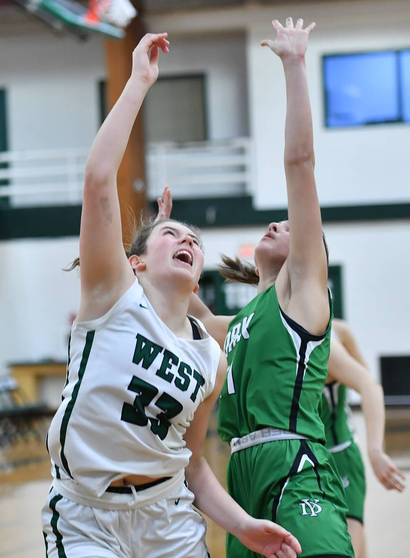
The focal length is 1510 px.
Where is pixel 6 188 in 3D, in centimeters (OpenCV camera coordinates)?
(-342, -155, 2603)

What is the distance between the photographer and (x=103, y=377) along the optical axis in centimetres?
376

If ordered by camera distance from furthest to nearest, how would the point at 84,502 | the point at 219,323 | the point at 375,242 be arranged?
the point at 375,242, the point at 219,323, the point at 84,502

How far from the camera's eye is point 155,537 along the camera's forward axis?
12.7ft

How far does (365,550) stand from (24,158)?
19.0 meters

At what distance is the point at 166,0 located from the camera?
82.9 feet

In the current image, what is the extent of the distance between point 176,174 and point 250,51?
272cm

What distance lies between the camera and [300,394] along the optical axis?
460 cm

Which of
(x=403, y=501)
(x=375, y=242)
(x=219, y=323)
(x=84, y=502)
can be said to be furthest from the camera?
(x=375, y=242)

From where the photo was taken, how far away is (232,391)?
191 inches

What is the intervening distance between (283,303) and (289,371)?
265 millimetres

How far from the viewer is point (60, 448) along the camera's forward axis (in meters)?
3.82

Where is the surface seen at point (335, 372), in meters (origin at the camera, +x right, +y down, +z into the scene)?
(0.58, 0.42, 6.71)

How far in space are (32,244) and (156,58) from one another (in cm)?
2135

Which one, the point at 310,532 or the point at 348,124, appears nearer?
the point at 310,532

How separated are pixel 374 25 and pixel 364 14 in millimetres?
247

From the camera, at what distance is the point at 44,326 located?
25.4 metres

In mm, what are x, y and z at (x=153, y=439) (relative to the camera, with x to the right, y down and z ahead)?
(-132, 410, 3859)

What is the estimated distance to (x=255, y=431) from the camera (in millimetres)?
4664

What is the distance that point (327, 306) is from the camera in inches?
184

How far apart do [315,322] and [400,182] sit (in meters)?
19.3

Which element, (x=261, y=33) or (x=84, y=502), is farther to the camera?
(x=261, y=33)

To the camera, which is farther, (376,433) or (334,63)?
(334,63)
